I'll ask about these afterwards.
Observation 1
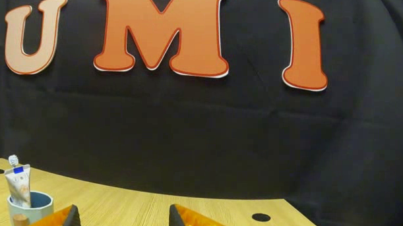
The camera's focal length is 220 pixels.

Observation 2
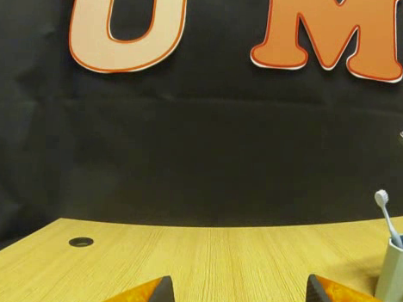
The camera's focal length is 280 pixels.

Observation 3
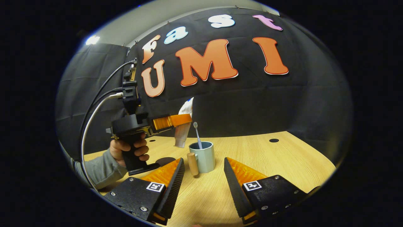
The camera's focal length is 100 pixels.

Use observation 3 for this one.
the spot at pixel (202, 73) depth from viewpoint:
558 millimetres
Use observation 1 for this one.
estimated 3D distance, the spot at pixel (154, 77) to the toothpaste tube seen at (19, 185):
473 millimetres
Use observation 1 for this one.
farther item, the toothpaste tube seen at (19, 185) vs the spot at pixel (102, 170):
the spot at pixel (102, 170)
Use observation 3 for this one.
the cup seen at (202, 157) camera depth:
274 millimetres
